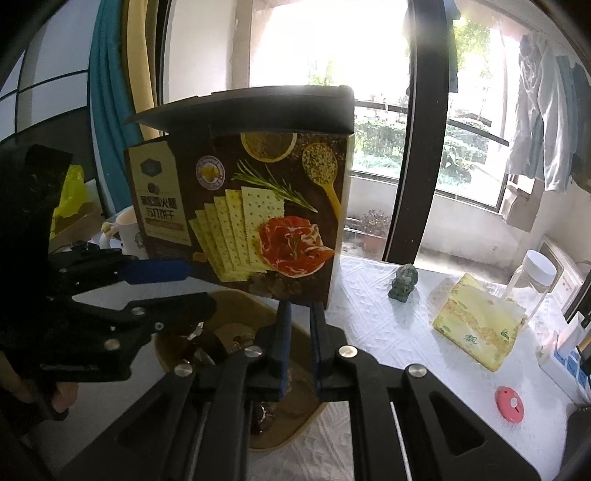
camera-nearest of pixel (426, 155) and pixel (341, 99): pixel (341, 99)
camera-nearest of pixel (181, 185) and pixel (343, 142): pixel (343, 142)
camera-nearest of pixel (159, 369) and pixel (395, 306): pixel (159, 369)
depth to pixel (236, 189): 228 millimetres
